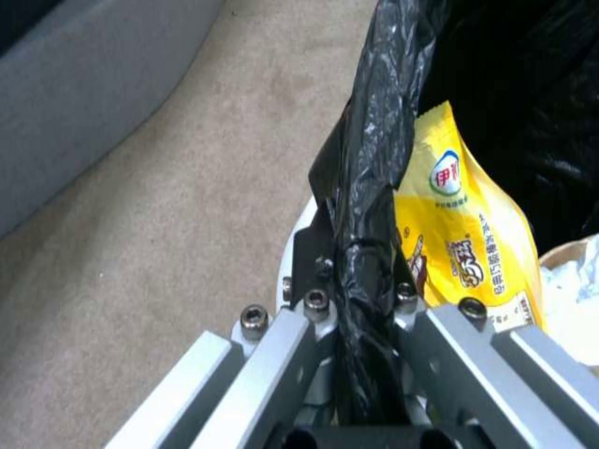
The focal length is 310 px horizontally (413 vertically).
- Which of the surface at [126, 197] and the surface at [555, 56] is at the greater distance from the camera?
= surface at [126, 197]
- Using depth, how far is the surface at [208, 155] from the surface at [555, 56]? (in cm) Number only.
= 47.6
- Estimate how far from the lens the surface at [208, 155] is. (in cm) Number only.
= 54.2
